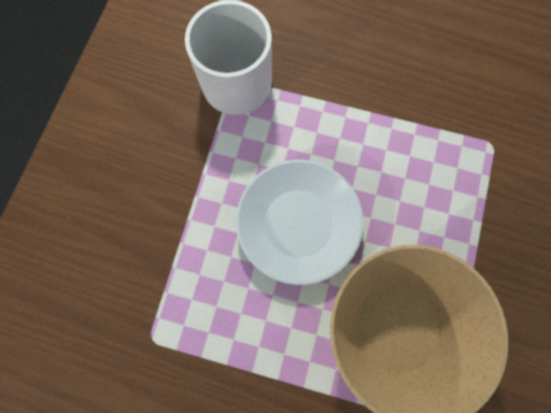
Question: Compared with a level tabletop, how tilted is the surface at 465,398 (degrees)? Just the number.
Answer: 70

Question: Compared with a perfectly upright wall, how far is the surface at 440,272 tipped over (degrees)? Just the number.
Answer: 23

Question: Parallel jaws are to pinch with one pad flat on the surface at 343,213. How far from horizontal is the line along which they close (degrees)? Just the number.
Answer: 54

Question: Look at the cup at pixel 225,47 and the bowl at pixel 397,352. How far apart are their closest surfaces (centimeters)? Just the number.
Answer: 22.6

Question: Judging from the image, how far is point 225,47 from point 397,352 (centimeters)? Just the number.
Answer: 41.8

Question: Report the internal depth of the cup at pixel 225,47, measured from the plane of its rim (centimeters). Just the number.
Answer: 9.3

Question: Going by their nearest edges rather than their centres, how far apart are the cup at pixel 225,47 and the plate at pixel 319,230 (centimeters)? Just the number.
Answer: 8.3

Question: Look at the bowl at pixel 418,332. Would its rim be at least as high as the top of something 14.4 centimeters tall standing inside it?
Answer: no

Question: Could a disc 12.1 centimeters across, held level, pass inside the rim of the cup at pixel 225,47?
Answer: no

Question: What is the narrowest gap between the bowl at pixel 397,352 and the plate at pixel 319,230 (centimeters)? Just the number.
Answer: 2.5

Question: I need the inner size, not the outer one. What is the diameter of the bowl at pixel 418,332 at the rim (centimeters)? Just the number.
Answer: 16.0

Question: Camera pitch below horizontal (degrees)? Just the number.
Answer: 77

